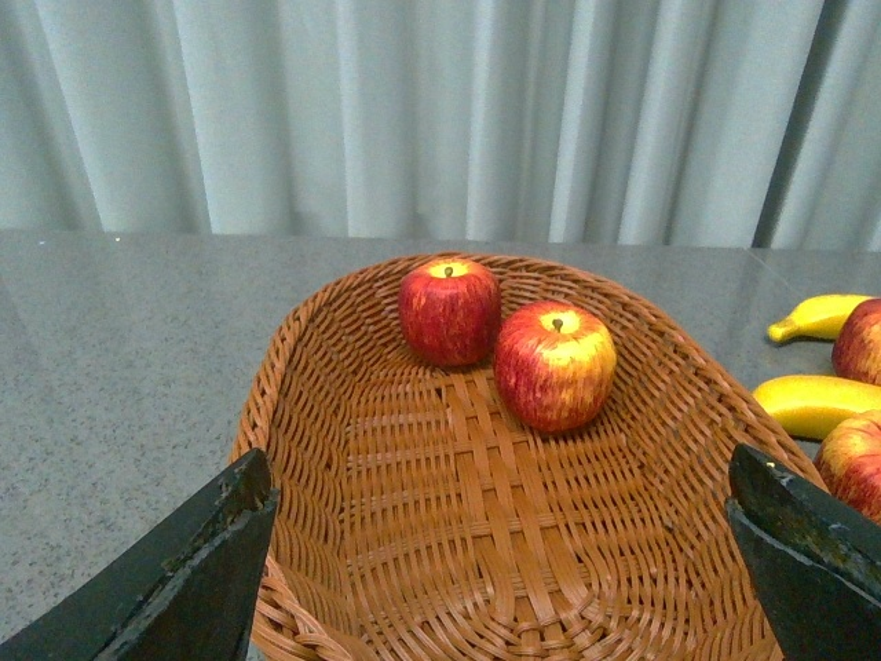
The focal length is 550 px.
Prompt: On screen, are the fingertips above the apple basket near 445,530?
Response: Yes.

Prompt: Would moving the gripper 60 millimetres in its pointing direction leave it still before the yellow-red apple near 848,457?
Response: yes

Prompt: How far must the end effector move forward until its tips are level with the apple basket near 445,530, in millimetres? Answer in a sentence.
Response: Measured along the approach axis, the fingertips are short of the apple basket by 104 millimetres.

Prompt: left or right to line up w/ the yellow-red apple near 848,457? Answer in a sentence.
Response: To line up with the yellow-red apple near 848,457, the gripper must shift right.

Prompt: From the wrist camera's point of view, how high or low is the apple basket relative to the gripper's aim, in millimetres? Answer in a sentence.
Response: In the eye-in-hand camera, the up/down gap between the gripper's aim and the apple basket is 141 millimetres down.

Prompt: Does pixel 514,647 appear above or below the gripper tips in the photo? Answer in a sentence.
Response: Pixel 514,647 appears below the gripper tips in the photo.

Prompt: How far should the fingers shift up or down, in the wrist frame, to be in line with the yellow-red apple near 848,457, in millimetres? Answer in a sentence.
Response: The vertical component of the yellow-red apple near 848,457's offset from the gripper axis, in the wrist image, is 105 millimetres down.

